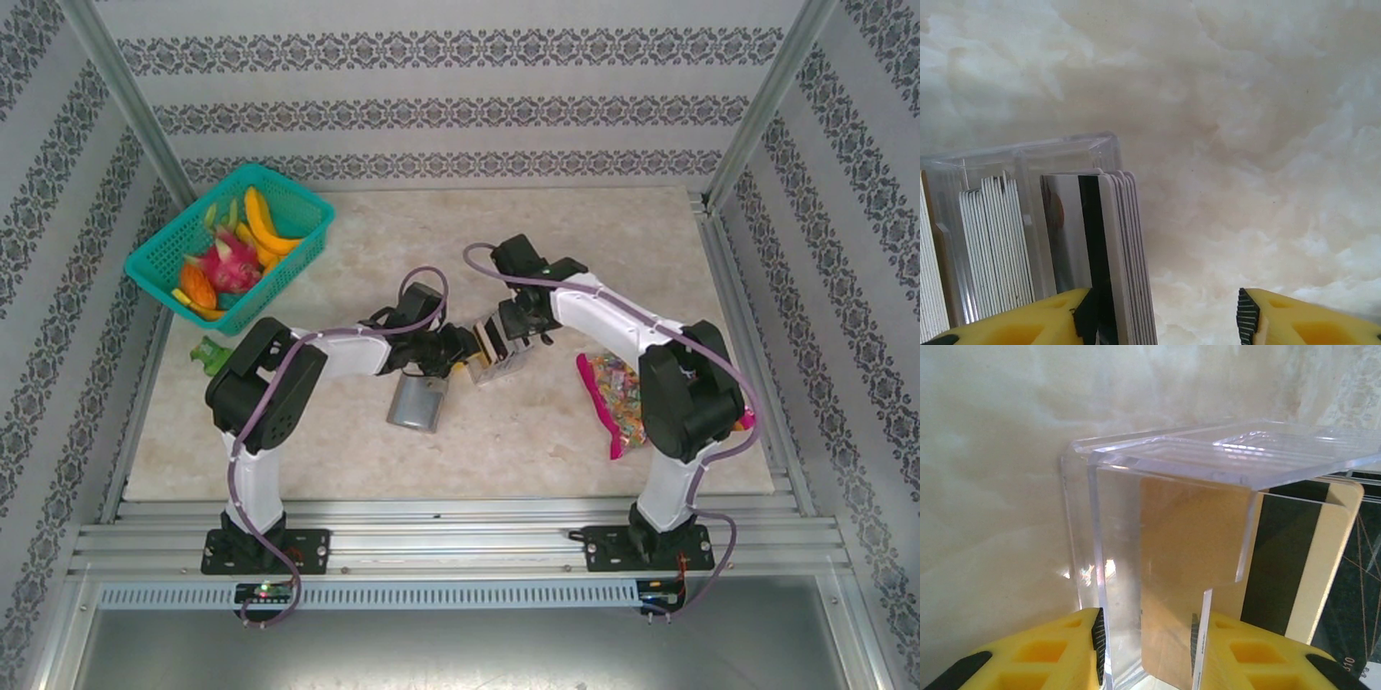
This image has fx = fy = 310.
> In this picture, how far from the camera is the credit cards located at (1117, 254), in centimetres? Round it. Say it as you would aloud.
eight centimetres
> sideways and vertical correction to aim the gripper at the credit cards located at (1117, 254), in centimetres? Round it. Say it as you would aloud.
one centimetre to the left; two centimetres up
